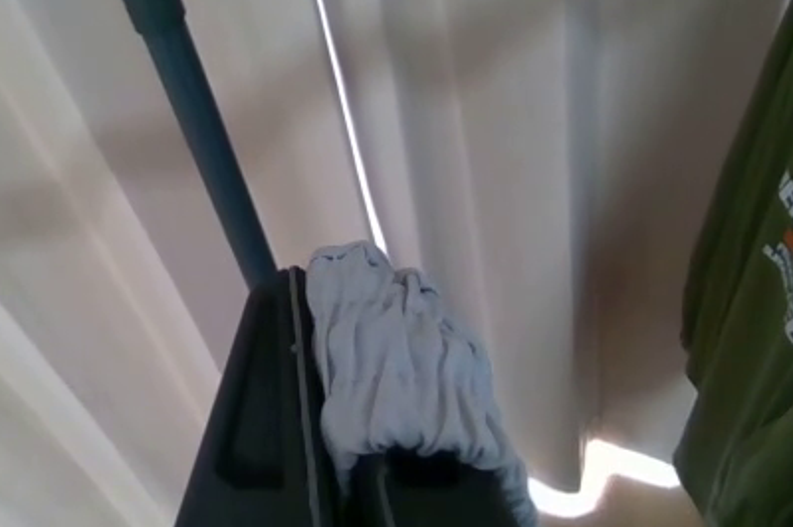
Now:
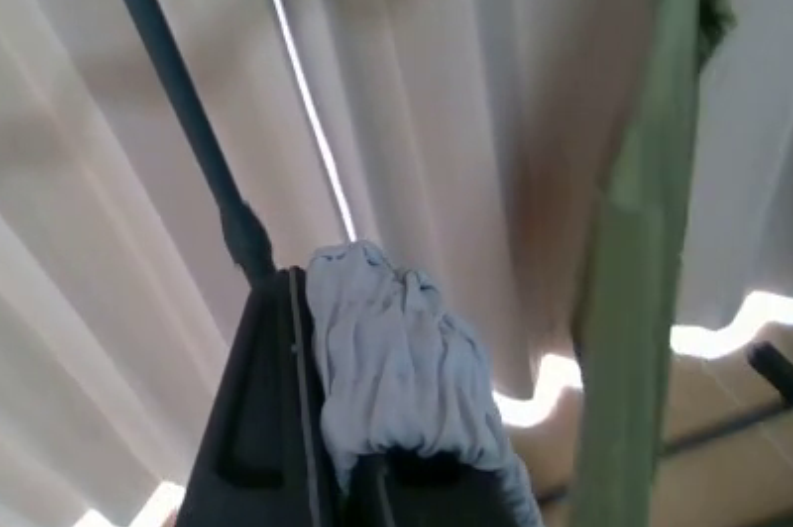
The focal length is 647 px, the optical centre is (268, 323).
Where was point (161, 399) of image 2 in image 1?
[170, 479]
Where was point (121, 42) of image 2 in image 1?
[148, 109]
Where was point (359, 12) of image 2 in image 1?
[432, 84]
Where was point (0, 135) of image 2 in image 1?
[0, 207]
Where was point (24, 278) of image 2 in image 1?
[22, 357]
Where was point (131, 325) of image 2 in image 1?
[142, 407]
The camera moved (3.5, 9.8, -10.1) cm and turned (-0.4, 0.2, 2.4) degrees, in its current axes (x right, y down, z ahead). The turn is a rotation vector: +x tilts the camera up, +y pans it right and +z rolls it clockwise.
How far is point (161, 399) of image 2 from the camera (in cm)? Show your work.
Same point in image 1: (170, 479)
Lens distortion: small
Without the rotation = (170, 479) rotated by (0.4, -0.2, -2.4) degrees = (174, 478)
Shift in y = 478 - 399 = 79 px
Pixels from centre = 478 - 323 = 155 px
Depth = (focal length * move down - pixels from centre * move ahead) / shift = (647 * 9.8 - 155 * (-10.1)) / 79 = (6340.6 - (-1565.5)) / 79 = 7906.1 / 79 = 100.1 cm
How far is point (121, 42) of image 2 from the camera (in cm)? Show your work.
Same point in image 1: (148, 109)
Lens distortion: small
Without the rotation = (148, 109) rotated by (0.4, -0.2, -2.4) degrees = (136, 109)
Shift in y = 109 - 42 = 67 px
Pixels from centre = 109 - 323 = -214 px
Depth = (focal length * move down - pixels from centre * move ahead) / shift = (647 * 9.8 - (-214) * (-10.1)) / 67 = (6340.6 - 2161.4) / 67 = 4179.2 / 67 = 62.4 cm
